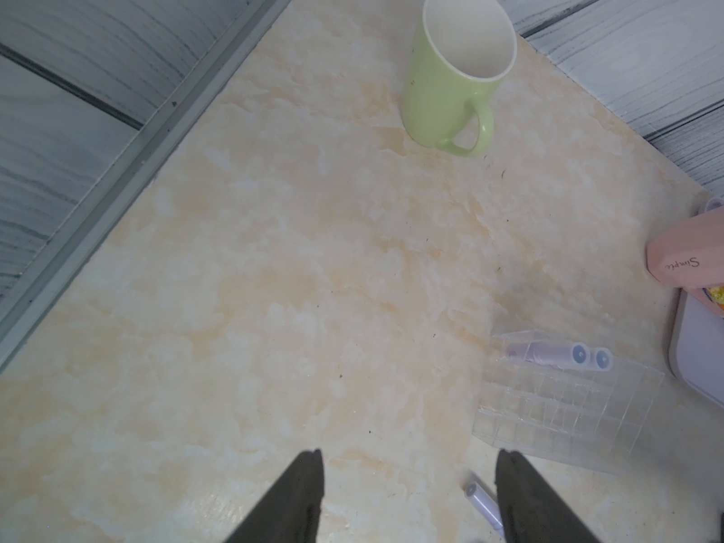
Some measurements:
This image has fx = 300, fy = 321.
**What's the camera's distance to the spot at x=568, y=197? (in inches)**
13.5

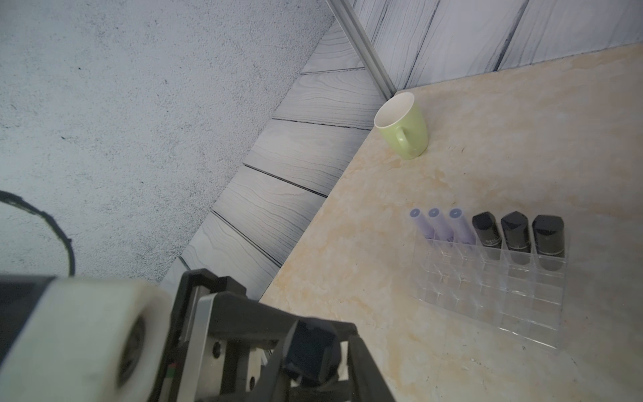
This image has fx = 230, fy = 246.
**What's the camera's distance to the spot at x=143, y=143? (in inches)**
16.9

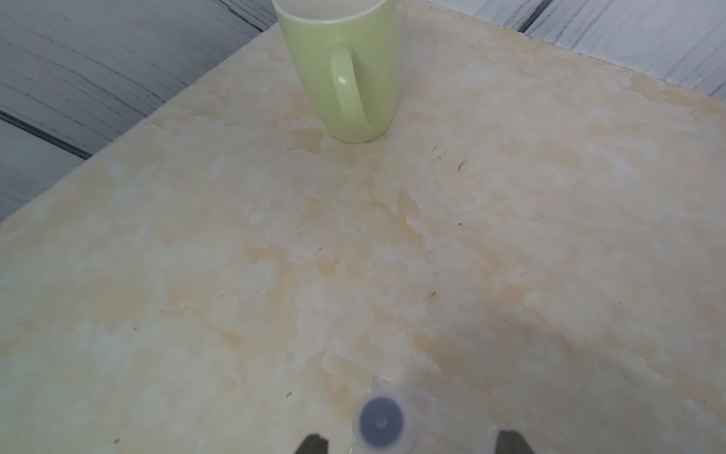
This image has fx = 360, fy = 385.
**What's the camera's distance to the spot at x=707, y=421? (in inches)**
6.4

